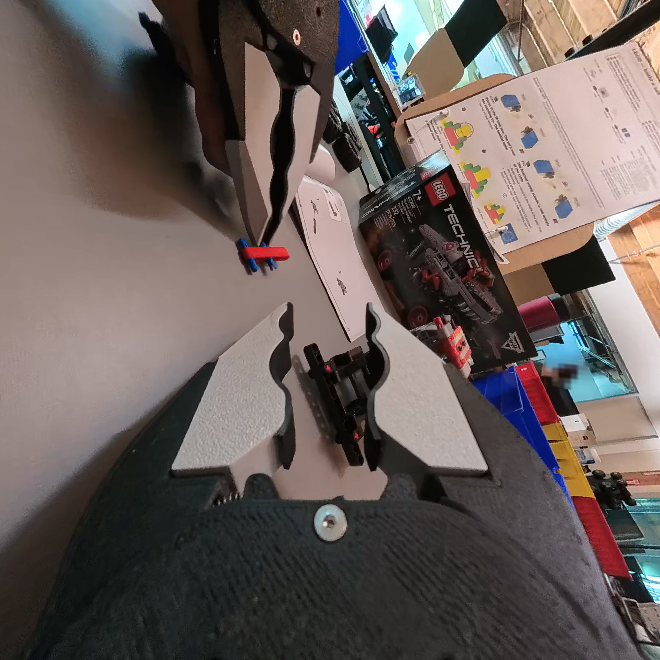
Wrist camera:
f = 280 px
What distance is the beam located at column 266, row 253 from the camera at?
195 millimetres.
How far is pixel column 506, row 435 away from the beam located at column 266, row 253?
174 millimetres.
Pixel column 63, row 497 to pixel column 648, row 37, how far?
6418 millimetres.
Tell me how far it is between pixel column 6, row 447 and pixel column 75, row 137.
134 millimetres.
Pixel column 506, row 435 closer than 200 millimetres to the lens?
Yes.
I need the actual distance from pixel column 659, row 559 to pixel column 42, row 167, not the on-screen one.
7642 millimetres.
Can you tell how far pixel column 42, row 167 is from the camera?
113 millimetres.
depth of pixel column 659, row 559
4313 millimetres.
